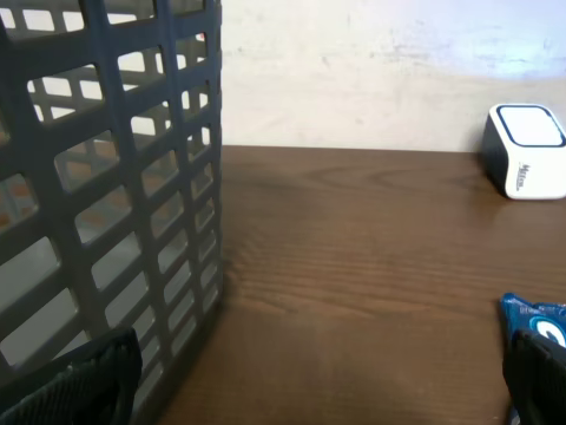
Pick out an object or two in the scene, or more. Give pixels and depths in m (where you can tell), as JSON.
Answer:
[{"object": "large grey mesh basket", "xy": [71, 177]}, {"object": "blue Oreo pack", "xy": [547, 325], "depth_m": 0.258}]

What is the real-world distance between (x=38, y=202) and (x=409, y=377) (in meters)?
0.247

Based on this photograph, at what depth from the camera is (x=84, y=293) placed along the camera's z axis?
0.149 meters

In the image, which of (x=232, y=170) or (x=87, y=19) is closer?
(x=87, y=19)

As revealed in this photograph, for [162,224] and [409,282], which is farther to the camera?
[409,282]

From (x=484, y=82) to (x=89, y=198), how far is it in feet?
1.823

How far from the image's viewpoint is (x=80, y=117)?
0.425ft

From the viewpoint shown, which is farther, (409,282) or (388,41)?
(388,41)

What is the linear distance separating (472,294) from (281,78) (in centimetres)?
40.2

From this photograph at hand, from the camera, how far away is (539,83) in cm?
51.3

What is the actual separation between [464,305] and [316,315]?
0.128 meters

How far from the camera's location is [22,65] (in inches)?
4.28

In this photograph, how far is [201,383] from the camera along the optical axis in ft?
0.886

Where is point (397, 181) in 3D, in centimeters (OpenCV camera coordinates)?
(15.7, -4.3, 51.0)

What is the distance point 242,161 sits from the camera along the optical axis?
1.896 ft

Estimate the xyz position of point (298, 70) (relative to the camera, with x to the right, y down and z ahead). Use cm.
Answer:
(2.4, -20.7, 55.9)

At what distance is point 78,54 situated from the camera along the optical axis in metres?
0.124

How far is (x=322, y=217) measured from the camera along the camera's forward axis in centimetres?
44.1
